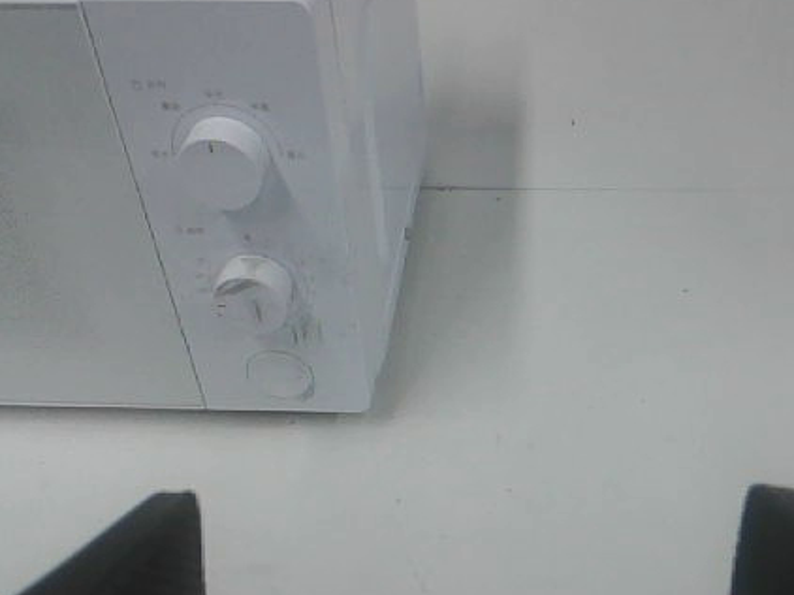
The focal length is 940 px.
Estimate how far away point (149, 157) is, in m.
0.416
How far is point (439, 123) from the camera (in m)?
0.781
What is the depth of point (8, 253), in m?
0.461
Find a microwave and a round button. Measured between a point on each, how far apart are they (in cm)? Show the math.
Microwave: pixel (147, 127), depth ≈ 40.6 cm
Round button: pixel (226, 160), depth ≈ 39.5 cm
Offset across the image ≈ 4.0 cm
Depth offset = 40.6 - 39.5 = 1.1 cm
Total distance = √(offset across the image² + depth offset²) = √(4.0² + 1.1²) = 4.1 cm
